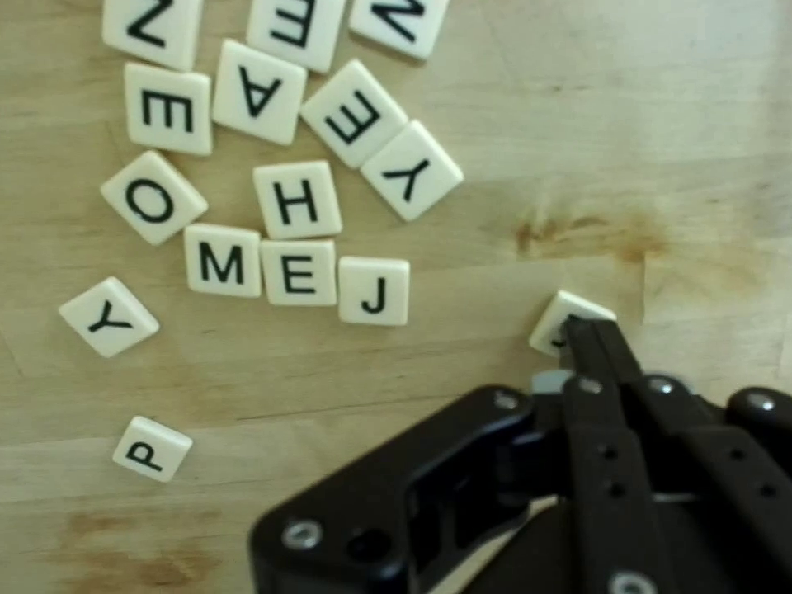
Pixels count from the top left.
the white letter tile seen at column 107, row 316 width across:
1.8 centimeters
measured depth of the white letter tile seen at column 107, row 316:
16.4 centimeters
